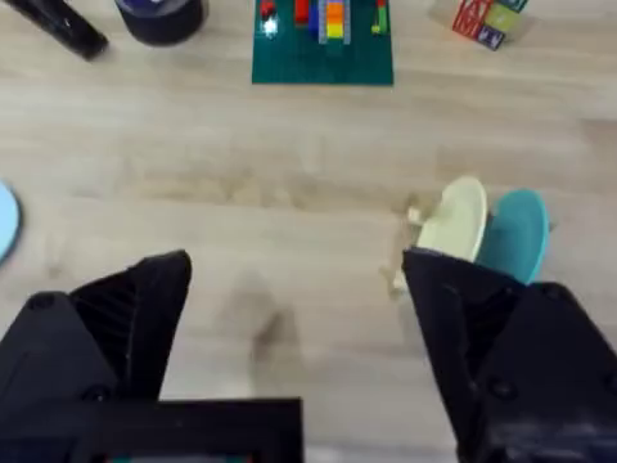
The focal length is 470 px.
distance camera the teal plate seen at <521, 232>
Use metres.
0.400 metres
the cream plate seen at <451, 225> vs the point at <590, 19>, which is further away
the point at <590, 19>
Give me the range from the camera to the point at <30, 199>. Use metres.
0.474 metres
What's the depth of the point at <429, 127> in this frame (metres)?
0.519 metres
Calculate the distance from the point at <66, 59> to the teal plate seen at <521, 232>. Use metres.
0.514 metres
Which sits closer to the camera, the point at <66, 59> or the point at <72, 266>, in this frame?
the point at <72, 266>
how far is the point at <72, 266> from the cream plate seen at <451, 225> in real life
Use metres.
0.361 metres
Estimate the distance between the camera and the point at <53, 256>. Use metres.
0.457 metres
